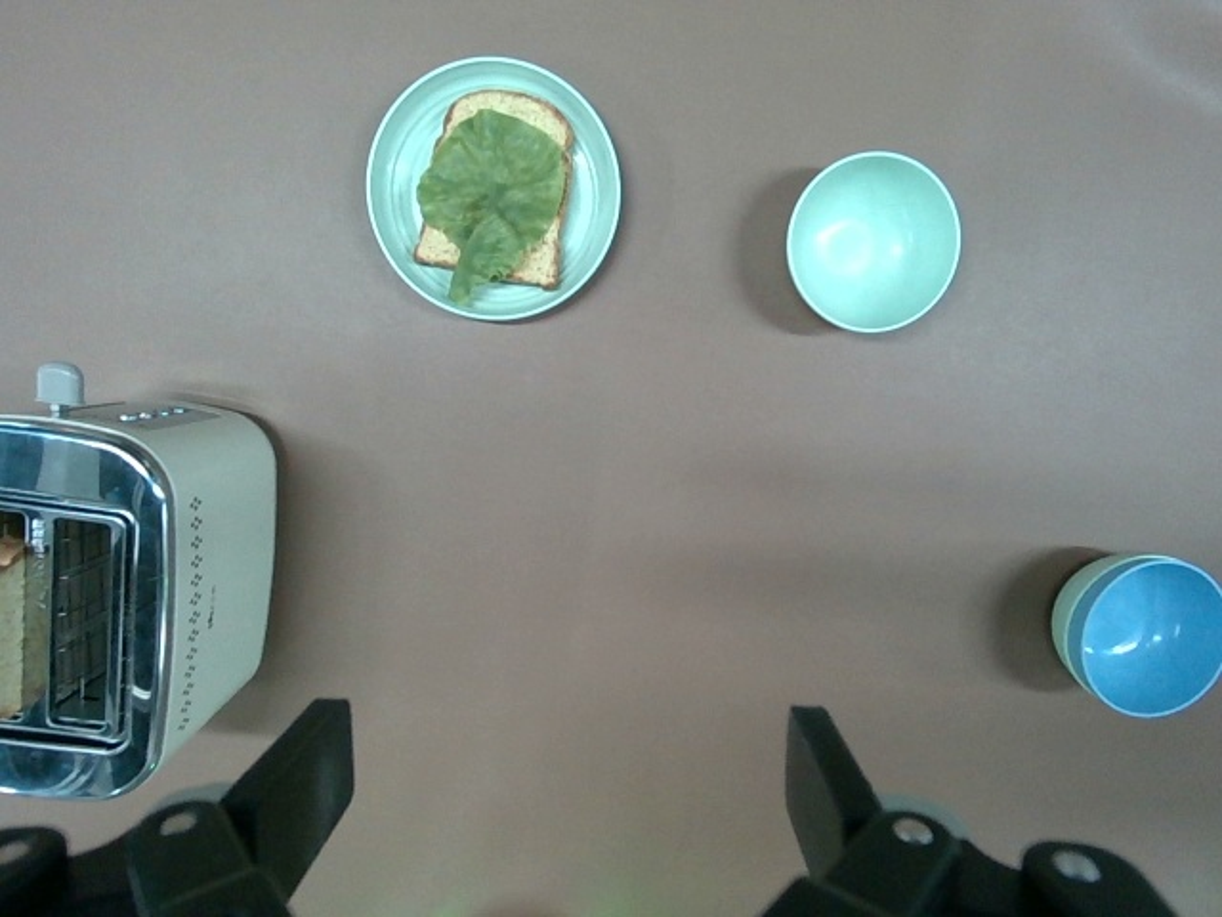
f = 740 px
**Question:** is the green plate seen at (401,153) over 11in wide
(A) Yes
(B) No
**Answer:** (B) No

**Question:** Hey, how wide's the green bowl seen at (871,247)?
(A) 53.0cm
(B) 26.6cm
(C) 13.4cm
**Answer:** (C) 13.4cm

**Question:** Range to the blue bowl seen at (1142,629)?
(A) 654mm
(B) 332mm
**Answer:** (A) 654mm

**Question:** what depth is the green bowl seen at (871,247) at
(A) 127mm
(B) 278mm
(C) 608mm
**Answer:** (C) 608mm

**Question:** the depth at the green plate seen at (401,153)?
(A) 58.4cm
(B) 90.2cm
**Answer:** (A) 58.4cm

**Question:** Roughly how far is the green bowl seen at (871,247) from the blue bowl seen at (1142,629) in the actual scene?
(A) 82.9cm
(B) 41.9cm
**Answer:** (B) 41.9cm

